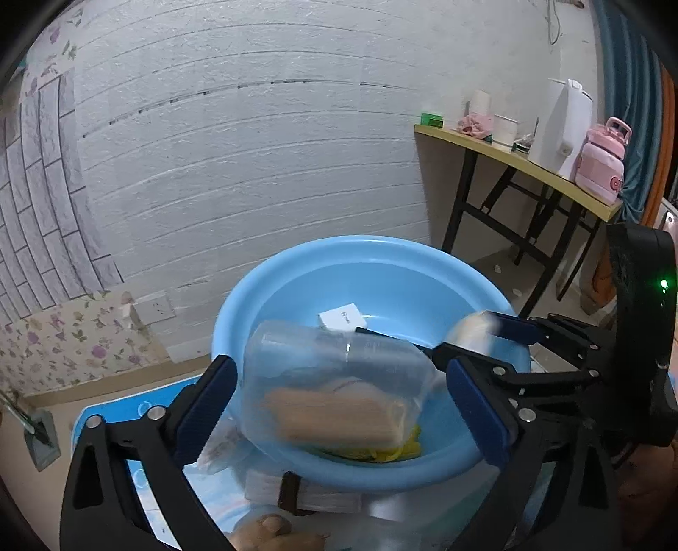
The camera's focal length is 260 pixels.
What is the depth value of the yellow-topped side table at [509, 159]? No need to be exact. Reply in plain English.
The yellow-topped side table at [509, 159] sits about 0.44 m away.
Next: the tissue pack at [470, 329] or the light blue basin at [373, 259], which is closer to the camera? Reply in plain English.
The closer one is the tissue pack.
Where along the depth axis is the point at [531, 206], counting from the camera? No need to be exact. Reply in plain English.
The point at [531, 206] sits about 1.24 m away.
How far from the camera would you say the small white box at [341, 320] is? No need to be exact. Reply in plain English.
It's about 0.28 m away.
